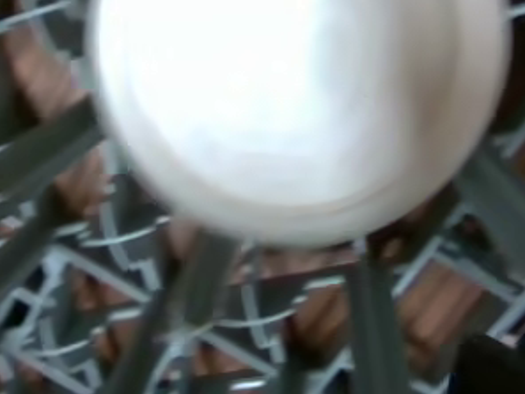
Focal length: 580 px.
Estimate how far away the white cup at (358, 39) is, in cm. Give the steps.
Real size: about 5.6 cm
Endpoints: (89, 39), (509, 39)
Apparent size = 509 - 89 = 420 px
Depth = focal length * real size / apparent size = 580 * 5.6 / 420 = 7.7 cm
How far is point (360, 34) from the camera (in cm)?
7.0
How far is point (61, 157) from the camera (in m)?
0.15
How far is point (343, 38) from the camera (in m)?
0.07
